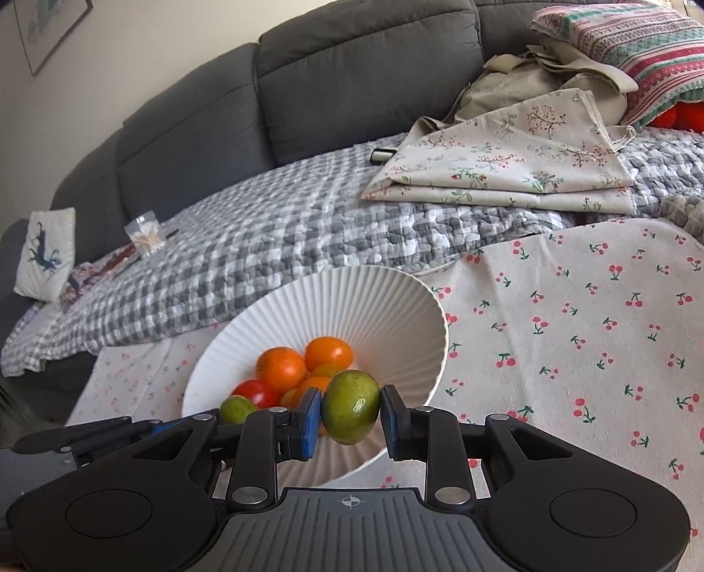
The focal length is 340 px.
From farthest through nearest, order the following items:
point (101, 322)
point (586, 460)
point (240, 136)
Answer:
point (240, 136), point (101, 322), point (586, 460)

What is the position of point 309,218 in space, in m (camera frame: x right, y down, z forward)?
(-0.052, -0.084, 0.422)

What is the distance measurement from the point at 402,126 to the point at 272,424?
0.740 meters

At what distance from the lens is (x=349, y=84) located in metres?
0.701

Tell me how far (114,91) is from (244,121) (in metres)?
0.762

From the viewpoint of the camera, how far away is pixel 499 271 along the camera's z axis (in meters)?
0.280

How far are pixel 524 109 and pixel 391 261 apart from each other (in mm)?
304

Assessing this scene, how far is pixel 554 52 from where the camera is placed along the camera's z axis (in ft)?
1.470

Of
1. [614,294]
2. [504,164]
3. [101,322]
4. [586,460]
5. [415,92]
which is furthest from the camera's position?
[415,92]

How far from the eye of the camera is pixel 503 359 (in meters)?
0.225

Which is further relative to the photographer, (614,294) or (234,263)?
(234,263)

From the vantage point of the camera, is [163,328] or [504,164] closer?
[504,164]

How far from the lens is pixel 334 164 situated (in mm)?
670

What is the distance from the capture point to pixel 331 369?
0.789ft

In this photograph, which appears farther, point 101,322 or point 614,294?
point 101,322

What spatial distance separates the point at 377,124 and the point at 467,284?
1.822 feet

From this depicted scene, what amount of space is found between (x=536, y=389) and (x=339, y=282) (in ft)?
0.631

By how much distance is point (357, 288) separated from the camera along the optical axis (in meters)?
0.305

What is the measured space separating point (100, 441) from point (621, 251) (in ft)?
1.336

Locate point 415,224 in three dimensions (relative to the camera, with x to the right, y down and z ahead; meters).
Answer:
(0.065, -0.063, 0.346)

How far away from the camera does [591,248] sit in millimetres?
249

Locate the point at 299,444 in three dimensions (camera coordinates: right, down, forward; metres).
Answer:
(-0.015, 0.045, 0.091)

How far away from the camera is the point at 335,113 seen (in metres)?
0.731
